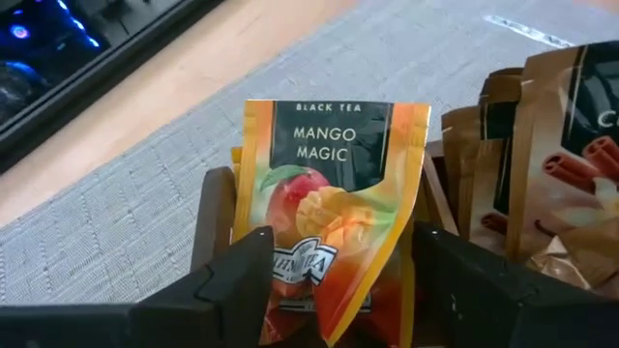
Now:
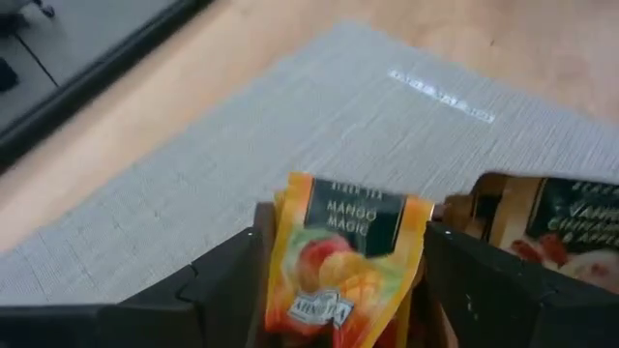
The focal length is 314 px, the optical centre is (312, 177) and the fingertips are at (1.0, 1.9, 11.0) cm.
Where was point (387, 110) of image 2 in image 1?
[478, 58]
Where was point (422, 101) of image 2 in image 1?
[528, 47]
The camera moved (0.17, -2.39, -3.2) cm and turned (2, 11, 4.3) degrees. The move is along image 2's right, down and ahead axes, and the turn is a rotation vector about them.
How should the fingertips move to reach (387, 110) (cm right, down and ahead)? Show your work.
Match in image 1: (478, 58)
Lens distortion: small
With the camera's turn undone = (478, 58) rotated by (-2, -11, -4.3) degrees = (398, 70)
Parallax in y = 70 - 110 = -40 px
Pixels from centre = 70 - 177 = -107 px
Depth = (focal length * move down - pixels from centre * move ahead) / parallax = (314 * (-2.39) - (-107) * (-3.2)) / (-40) = (-750.46 - 342.4) / (-40) = -1092.86 / (-40) = 27.3 cm
Right of the camera = (x - centre x) * depth / focal length = (387 - 312) * 27.3 / 314 = 6.5 cm
Down from the camera = (y - centre y) * depth / focal length = (110 - 177) * 27.3 / 314 = -5.8 cm
From the fingertips = (right, down, depth) - fingertips = (6.5, -5.8, 27.3) - (1.0, 1.9, 11.0) = (5.5, -7.7, 16.3) cm
If I closed now, would that point be between the fingertips? no
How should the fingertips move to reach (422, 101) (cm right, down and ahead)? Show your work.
Match in image 1: (528, 47)
Lens distortion: small
With the camera's turn undone = (528, 47) rotated by (-2, -11, -4.3) degrees = (438, 60)
Parallax in y = 60 - 101 = -41 px
Pixels from centre = 60 - 177 = -117 px
Depth = (focal length * move down - pixels from centre * move ahead) / parallax = (314 * (-2.39) - (-117) * (-3.2)) / (-41) = (-750.46 - 374.4) / (-41) = -1124.86 / (-41) = 27.4 cm
Right of the camera = (x - centre x) * depth / focal length = (422 - 312) * 27.4 / 314 = 9.6 cm
Down from the camera = (y - centre y) * depth / focal length = (101 - 177) * 27.4 / 314 = -6.6 cm
From the fingertips = (right, down, depth) - fingertips = (9.6, -6.6, 27.4) - (1.0, 1.9, 11.0) = (8.6, -8.5, 16.4) cm
If I closed now, would that point be between the fingertips? no
